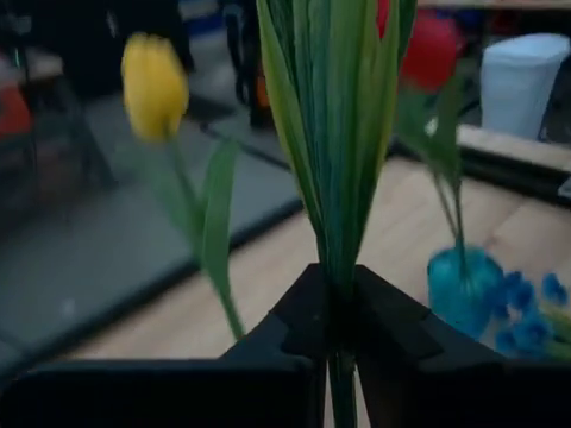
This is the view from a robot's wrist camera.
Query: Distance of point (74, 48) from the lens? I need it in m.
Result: 4.119 metres
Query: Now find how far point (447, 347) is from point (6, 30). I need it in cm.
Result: 318.3 centimetres
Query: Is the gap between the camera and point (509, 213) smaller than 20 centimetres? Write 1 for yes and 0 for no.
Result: 0
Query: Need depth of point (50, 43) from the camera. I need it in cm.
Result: 397.8 centimetres
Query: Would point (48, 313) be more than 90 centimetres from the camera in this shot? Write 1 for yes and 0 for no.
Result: 1
